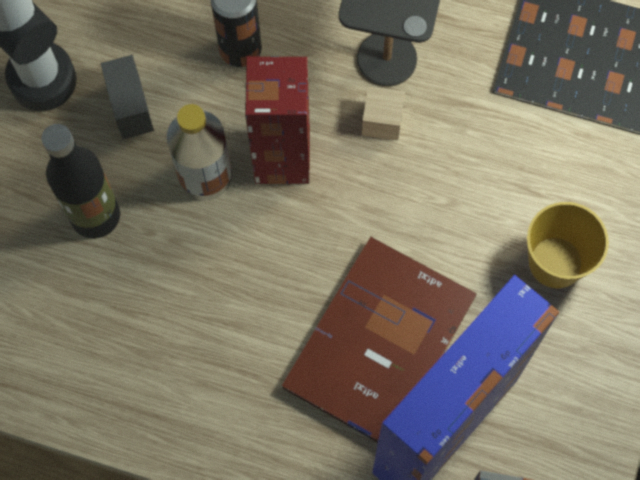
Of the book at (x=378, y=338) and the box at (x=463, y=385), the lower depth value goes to the box.
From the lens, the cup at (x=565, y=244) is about 1.52 meters away.
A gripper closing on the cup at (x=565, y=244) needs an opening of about 0.09 meters.
